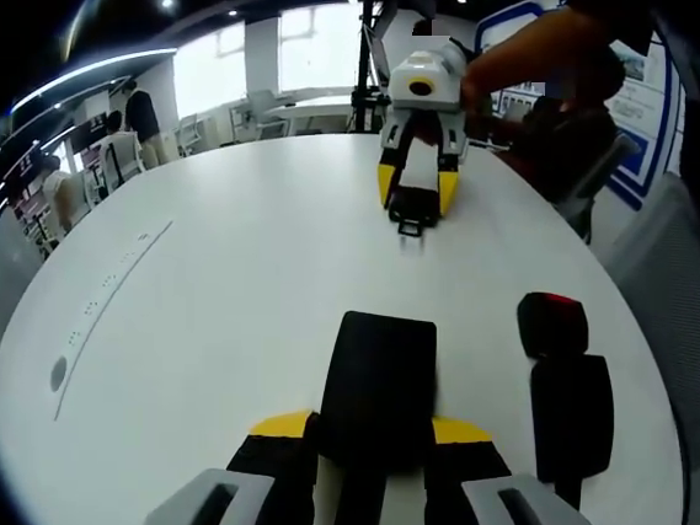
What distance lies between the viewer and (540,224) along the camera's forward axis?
26.9cm

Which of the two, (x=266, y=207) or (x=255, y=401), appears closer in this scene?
(x=255, y=401)

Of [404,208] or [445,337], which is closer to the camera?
[445,337]

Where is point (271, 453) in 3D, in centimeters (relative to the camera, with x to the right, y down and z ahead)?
(-2.6, 5.9, 6.4)

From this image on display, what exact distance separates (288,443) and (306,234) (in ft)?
0.65

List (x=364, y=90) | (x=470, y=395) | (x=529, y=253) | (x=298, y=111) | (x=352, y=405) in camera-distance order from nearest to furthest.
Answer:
(x=352, y=405) → (x=470, y=395) → (x=529, y=253) → (x=364, y=90) → (x=298, y=111)

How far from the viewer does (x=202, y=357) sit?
14.6 centimetres

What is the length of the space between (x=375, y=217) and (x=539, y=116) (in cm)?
80.6

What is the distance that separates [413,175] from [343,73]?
3493 millimetres

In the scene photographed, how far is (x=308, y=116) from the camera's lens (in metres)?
1.52

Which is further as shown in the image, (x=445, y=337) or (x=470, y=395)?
(x=445, y=337)

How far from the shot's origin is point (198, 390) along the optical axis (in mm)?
128

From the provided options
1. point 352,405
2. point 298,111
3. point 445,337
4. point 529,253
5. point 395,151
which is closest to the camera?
point 352,405

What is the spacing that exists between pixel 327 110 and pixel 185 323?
1.65m

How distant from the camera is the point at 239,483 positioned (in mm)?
46

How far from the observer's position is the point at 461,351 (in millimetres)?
145

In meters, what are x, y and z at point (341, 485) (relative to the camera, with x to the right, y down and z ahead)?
(-0.006, 0.103, 0.089)

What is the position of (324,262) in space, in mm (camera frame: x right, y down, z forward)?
(-21, 0, 215)

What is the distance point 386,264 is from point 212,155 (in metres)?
0.63

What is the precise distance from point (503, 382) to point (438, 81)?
0.27m

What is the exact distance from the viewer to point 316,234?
248 millimetres

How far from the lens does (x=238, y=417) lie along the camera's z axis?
0.12 meters

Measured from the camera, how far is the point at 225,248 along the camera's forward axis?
23.9 cm
